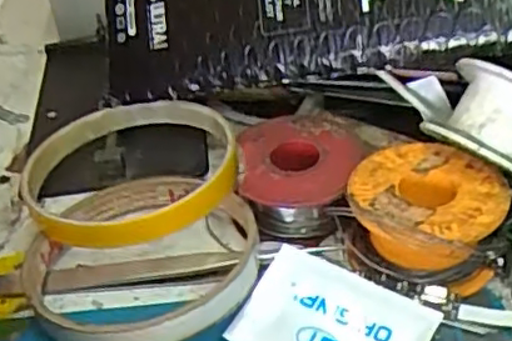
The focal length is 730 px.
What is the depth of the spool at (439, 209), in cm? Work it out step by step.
Edge pixels: (347, 198), (492, 271)
Physical size ≈ 5.7 cm
Size in pixels = √((492 - 347)² + (271 - 198)²) = 162 px
Depth = focal length × physical size / size in pixels = 730 × 5.7 / 162 = 25.7 cm
